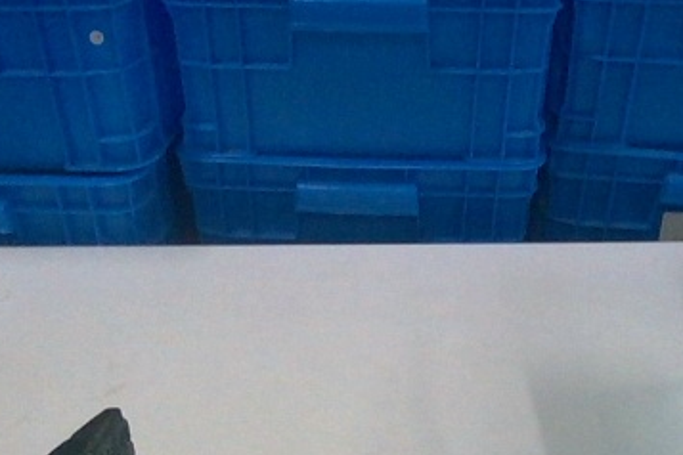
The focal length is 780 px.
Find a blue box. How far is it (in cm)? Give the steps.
Pixel: (404, 58)
Edge pixels: (176, 26), (549, 29)
Size in the image = sqrt((549 - 176)**2 + (29 - 26)**2) = 373 px
Actual size ~ 28.5 cm
Depth = focal length * actual size / size in the image = 780 * 28.5 / 373 = 59.6 cm
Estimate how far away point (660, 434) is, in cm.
44.2
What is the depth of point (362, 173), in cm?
64.6
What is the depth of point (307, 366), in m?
0.499
